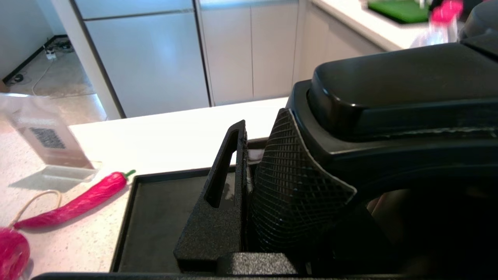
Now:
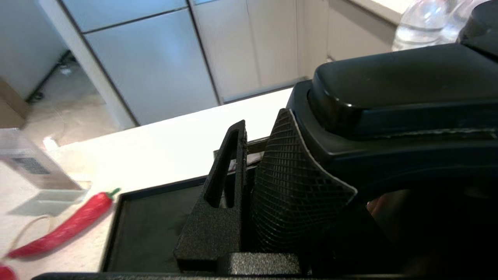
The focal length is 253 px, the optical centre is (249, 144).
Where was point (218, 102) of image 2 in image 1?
[210, 106]
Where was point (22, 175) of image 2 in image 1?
[31, 147]
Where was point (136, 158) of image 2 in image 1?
[148, 144]
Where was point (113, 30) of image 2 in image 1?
[115, 21]
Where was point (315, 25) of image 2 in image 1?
[313, 44]
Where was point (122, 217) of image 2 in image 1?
[136, 199]
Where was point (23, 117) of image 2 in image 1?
out of view
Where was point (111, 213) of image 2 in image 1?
[126, 192]
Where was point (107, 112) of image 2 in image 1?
[93, 103]
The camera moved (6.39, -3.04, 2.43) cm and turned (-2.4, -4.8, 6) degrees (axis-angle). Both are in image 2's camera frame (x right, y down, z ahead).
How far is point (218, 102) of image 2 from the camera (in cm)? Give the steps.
Match in image 1: (210, 106)
Lens distortion: small
Without the rotation = (210, 106) rotated by (2.4, 4.8, -6) degrees = (227, 99)
Shift in x = 227 - 218 = 9 px, too small to triangulate
Depth: about 193.4 cm
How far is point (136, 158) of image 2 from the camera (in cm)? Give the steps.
Match in image 1: (148, 144)
Lens distortion: small
Without the rotation = (148, 144) rotated by (2.4, 4.8, -6) degrees = (172, 143)
Shift in x = 172 - 136 = 36 px
Pixels from centre = 172 - 249 = -77 px
Depth = (focal length * move right - pixels from centre * move ahead) / shift = (253 * 6.39 - (-77) * 2.43) / 36 = (1616.67 - (-187.11)) / 36 = 1803.78 / 36 = 50.1 cm
